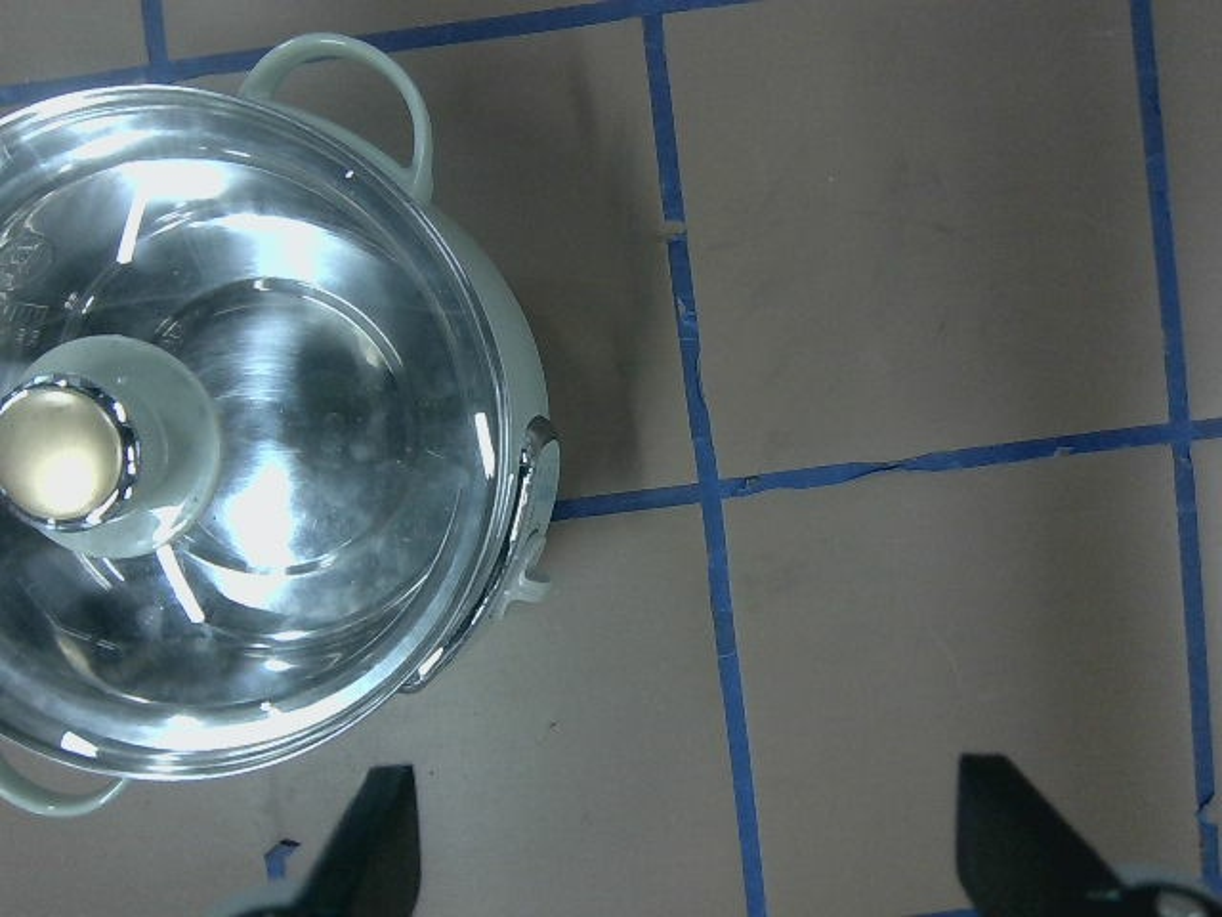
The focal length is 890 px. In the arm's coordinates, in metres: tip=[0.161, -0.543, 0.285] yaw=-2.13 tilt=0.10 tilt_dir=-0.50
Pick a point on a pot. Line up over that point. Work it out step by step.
Pot: pixel (281, 453)
Spot straight below the gripper: (645, 569)
Offset right in the image ≈ -0.141 m
Offset up in the image ≈ 0.062 m
Image right, in the arm's axes = (cos(yaw), sin(yaw)) = (cos(-2.13), sin(-2.13)) = (-0.531, -0.848)
Image up, in the arm's axes = (-sin(yaw), cos(yaw)) = (0.848, -0.531)
Move = offset right × image right + offset up × image up = -0.141 × (-0.531, -0.848) + 0.062 × (0.848, -0.531) = (0.127, 0.087) m
Target = tip + move = (0.161, -0.543) + (0.127, 0.087) = (0.288, -0.456) m
Length of the move = √(0.127² + 0.087²) = 0.154 m
Lined up before moving (within 0.02 m)? 0.154 ≥ 0.02, so no
